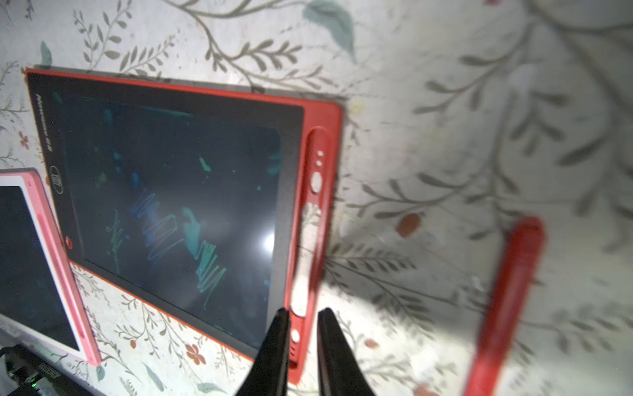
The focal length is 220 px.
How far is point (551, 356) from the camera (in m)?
0.081
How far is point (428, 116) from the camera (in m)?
0.078
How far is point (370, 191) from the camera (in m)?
0.091
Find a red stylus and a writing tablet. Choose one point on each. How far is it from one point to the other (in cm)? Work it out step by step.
Red stylus: pixel (526, 241), depth ≈ 7.5 cm
Writing tablet: pixel (183, 171), depth ≈ 12.0 cm
Offset across the image ≈ 14.4 cm
Depth offset = 12.0 − 7.5 = 4.5 cm
Straight-line distance = √(offset across the image² + depth offset²) = √(14.4² + 4.5²) = 15.1 cm
